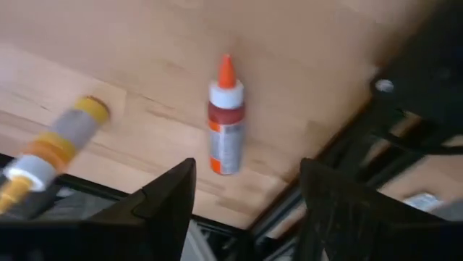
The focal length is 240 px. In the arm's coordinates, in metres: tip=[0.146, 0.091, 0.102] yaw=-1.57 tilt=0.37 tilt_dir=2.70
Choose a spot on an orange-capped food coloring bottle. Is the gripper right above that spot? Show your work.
Orange-capped food coloring bottle: pixel (226, 109)
Spot straight below the gripper: (266, 68)
Offset right in the image: about -0.029 m
Offset up in the image: about -0.024 m
Image right, in the arm's axes = (cos(yaw), sin(yaw)) = (cos(-1.57), sin(-1.57)) = (0.001, -1.000)
Image up, in the arm's axes = (-sin(yaw), cos(yaw)) = (1.000, 0.001)
Move = offset right * image right + offset up * image up = -0.029 * (0.001, -1.000) + (-0.024) * (1.000, 0.001) = (-0.024, 0.029) m
New position = tip + move = (0.146, 0.091) + (-0.024, 0.029) = (0.122, 0.120) m
Length of the move = sqrt((-0.024)^2 + 0.029^2) = 0.038 m
Lined up (within 0.02 m)? 0.038 >= 0.02, so no
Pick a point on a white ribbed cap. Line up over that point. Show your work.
White ribbed cap: pixel (30, 167)
Spot straight below the gripper: (266, 68)
Offset right in the image: about -0.172 m
Offset up in the image: about -0.052 m
Image right, in the arm's axes = (cos(yaw), sin(yaw)) = (cos(-1.57), sin(-1.57)) = (0.001, -1.000)
Image up, in the arm's axes = (-sin(yaw), cos(yaw)) = (1.000, 0.001)
Move = offset right * image right + offset up * image up = -0.172 * (0.001, -1.000) + (-0.052) * (1.000, 0.001) = (-0.052, 0.172) m
New position = tip + move = (0.146, 0.091) + (-0.052, 0.172) = (0.094, 0.263) m
Length of the move = sqrt((-0.052)^2 + 0.172^2) = 0.180 m
Already lined up (within 0.02 m)? 0.180 >= 0.02, so no
